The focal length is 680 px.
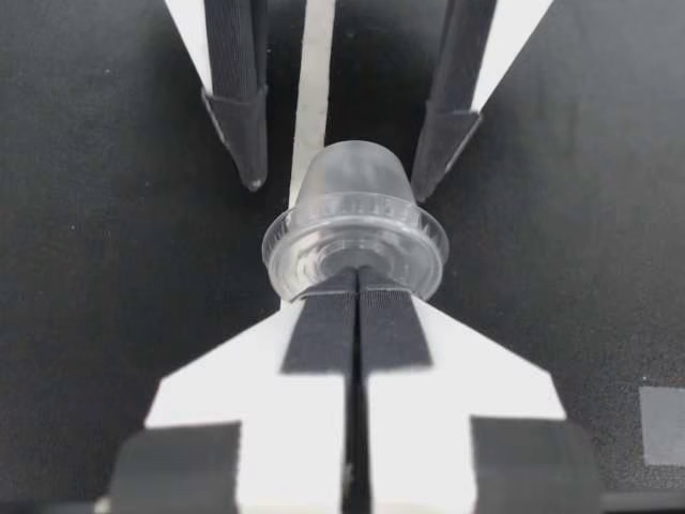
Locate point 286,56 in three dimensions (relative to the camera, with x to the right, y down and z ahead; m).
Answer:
(-0.024, -0.061, 0.212)

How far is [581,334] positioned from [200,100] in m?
0.131

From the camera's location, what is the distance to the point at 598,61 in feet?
0.728

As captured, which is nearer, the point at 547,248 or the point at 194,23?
the point at 194,23

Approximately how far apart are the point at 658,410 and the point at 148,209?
153mm

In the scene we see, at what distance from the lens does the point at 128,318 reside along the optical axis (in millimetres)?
182

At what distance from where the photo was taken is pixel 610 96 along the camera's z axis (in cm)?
21.8

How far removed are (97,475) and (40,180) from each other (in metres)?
0.083

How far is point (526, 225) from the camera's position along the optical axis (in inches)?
7.93

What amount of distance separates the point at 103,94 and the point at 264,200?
59 millimetres

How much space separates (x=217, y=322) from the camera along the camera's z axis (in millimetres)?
184

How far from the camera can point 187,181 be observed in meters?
0.196

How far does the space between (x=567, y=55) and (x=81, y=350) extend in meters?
0.172

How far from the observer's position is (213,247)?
0.191 meters

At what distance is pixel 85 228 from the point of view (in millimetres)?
189

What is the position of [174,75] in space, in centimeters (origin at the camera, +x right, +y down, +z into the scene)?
(-5.7, -5.4, 20.6)

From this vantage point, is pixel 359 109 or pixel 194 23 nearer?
pixel 194 23

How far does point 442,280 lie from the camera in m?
0.193

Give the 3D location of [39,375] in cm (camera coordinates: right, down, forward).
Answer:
(-8.4, 3.2, 17.6)

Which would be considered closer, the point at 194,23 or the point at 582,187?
the point at 194,23

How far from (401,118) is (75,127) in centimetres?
9.6
